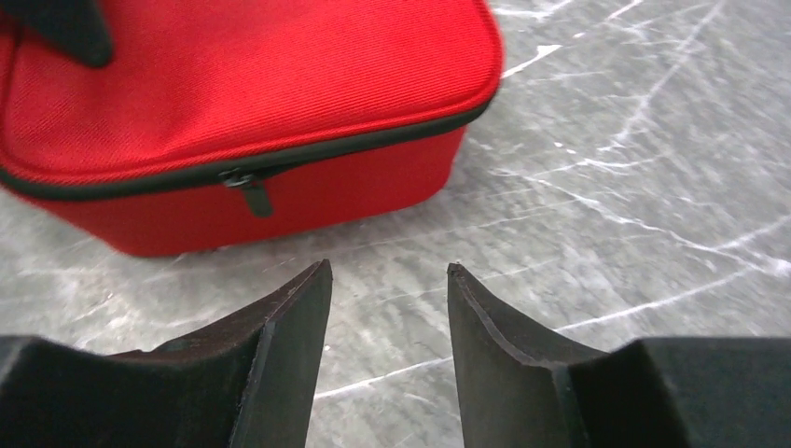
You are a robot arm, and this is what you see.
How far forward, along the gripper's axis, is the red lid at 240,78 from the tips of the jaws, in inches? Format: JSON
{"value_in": 3.2}
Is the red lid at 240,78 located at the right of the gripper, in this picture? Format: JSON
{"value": false}
